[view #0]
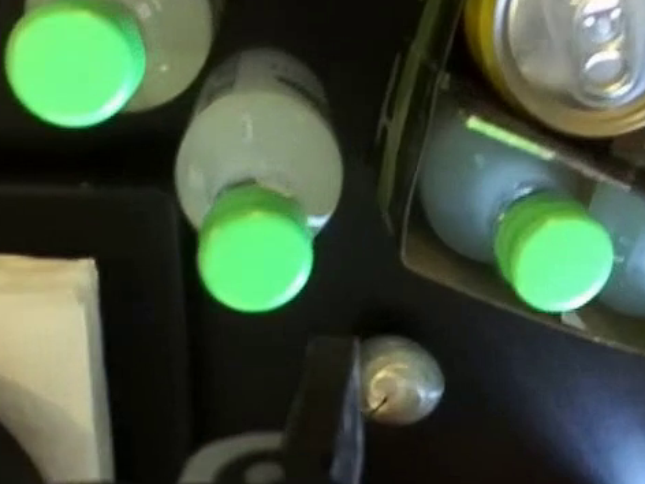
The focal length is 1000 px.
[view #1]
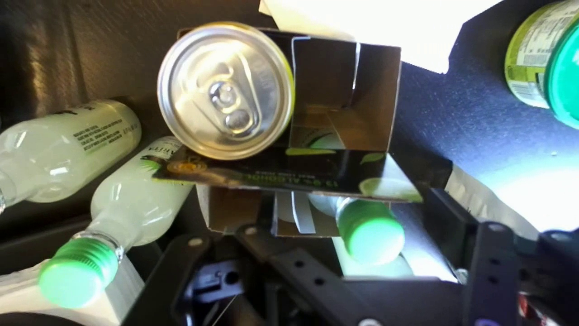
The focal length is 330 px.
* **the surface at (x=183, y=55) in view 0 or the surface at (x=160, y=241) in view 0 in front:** The surface at (x=183, y=55) in view 0.
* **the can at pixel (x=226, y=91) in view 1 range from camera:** 13.9 cm.
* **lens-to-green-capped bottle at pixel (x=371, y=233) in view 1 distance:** 13.9 cm.
